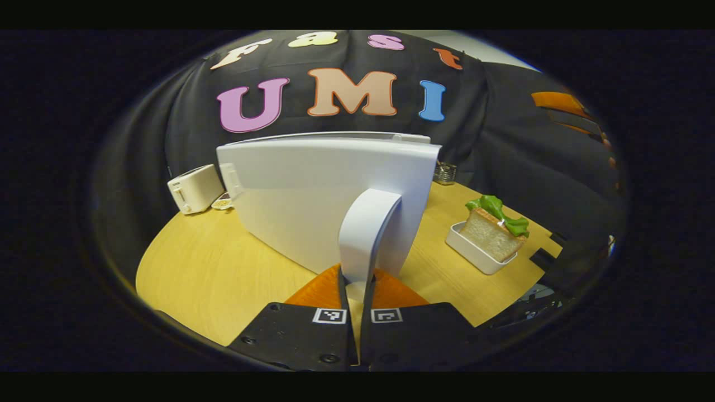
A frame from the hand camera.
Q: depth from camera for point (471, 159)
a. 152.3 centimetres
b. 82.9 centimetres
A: b
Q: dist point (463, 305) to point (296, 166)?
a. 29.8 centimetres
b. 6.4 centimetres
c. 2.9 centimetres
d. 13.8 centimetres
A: a
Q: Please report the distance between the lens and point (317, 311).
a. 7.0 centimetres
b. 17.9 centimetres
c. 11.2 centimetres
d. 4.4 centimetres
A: a
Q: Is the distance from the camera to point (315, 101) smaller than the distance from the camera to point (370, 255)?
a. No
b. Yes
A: a
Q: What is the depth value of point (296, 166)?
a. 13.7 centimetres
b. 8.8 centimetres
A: a
